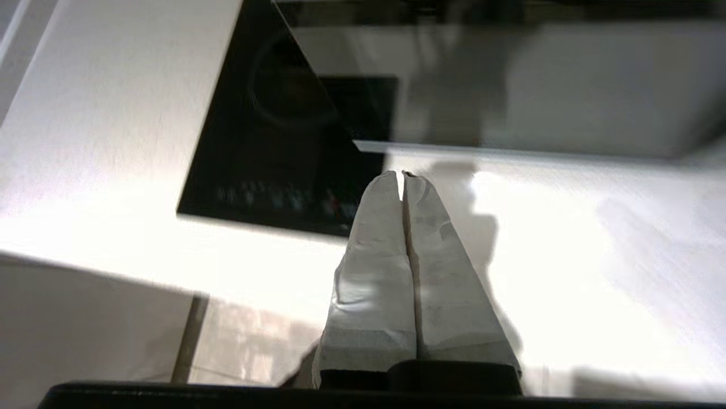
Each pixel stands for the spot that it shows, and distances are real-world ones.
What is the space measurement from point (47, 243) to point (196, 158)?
0.301 meters

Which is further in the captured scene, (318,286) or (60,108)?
(60,108)

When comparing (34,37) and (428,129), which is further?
(34,37)

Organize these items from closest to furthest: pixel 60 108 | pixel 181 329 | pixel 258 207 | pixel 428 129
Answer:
1. pixel 428 129
2. pixel 258 207
3. pixel 60 108
4. pixel 181 329

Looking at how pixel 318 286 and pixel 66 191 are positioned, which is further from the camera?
pixel 66 191

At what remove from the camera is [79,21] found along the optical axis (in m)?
0.749

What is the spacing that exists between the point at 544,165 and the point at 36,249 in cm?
80.3

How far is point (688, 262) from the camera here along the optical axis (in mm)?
392

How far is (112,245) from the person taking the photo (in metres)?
0.575

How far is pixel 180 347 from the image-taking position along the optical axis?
4.263 ft

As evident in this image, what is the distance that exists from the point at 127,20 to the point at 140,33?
0.057 meters

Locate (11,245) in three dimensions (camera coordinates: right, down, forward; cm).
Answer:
(-61.1, 6.8, 62.3)

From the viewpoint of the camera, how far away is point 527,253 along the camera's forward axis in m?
0.431

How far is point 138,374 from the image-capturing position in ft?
3.680

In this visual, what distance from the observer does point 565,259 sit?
42.0 cm

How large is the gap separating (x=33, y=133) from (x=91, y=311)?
0.517 meters

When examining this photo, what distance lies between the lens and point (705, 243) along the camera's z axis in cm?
39.3

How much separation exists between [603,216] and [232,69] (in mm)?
587

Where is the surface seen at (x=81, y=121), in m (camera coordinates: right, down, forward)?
(-0.522, -0.155, 0.666)

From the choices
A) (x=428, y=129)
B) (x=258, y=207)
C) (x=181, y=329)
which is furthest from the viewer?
(x=181, y=329)

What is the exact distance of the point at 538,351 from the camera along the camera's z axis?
0.402 m

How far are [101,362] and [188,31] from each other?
0.922 meters

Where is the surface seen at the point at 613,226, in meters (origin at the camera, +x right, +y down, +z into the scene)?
(0.288, 0.024, 0.418)
